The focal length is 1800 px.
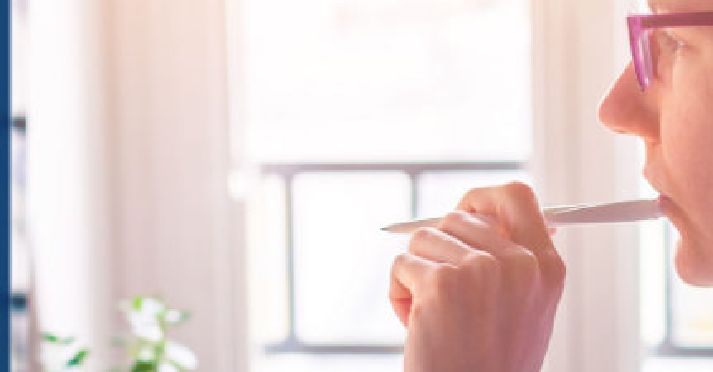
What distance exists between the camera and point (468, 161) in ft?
9.61

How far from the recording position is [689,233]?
1154 millimetres

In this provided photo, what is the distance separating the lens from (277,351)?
304cm

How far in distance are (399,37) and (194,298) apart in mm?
543

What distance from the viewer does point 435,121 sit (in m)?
2.93

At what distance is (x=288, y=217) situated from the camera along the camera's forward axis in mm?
3014

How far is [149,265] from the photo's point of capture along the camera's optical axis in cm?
296

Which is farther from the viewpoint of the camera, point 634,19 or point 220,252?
point 220,252

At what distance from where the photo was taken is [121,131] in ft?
9.65

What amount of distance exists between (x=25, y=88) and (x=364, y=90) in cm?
140

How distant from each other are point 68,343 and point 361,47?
1122mm

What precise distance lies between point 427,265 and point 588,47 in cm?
171

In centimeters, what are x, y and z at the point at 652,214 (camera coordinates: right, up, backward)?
(19, -2, -120)

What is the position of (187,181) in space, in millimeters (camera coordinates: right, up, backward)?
(-276, 8, -2932)

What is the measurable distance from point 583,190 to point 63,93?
820mm

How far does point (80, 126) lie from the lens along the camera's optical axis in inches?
109

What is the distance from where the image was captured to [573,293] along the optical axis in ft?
9.35

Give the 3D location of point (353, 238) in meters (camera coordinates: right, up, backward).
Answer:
(-0.01, -0.09, -3.03)

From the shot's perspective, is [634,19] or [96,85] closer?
[634,19]

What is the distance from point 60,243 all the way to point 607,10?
91 centimetres

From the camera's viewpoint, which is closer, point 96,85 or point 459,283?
point 459,283
